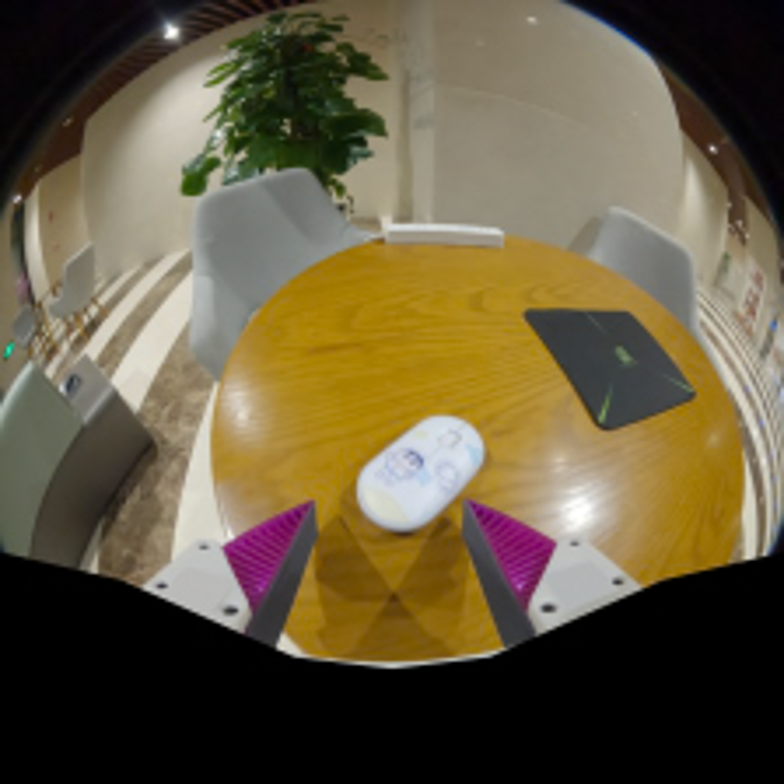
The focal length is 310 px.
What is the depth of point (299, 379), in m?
0.29
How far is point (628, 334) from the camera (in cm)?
35.0
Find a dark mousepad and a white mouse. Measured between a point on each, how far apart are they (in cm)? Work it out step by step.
Dark mousepad: pixel (614, 362), depth ~ 30.7 cm
White mouse: pixel (425, 470), depth ~ 19.9 cm
Difference in the image plane ~ 27.0 cm
Depth difference = 30.7 - 19.9 = 10.8 cm
Total distance = sqrt(difference in the image plane**2 + depth difference**2) = sqrt(27.0**2 + 10.8**2) = 29.1 cm
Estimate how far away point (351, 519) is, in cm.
20.0
